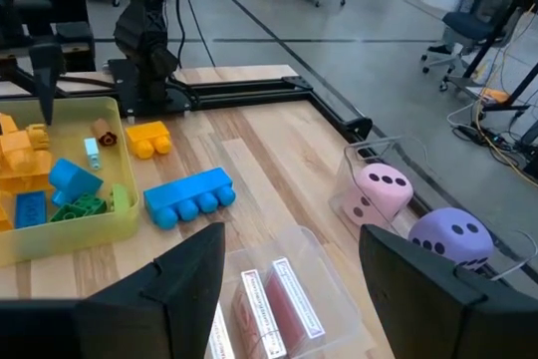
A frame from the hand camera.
What's the distance between the gripper's fingertips and the blue block at [193, 194] in millimetres? 375 millimetres, roughly.
How far is it from the fingertips to the long blue brick at [31, 200] in millimetres? The gap is 450 millimetres.
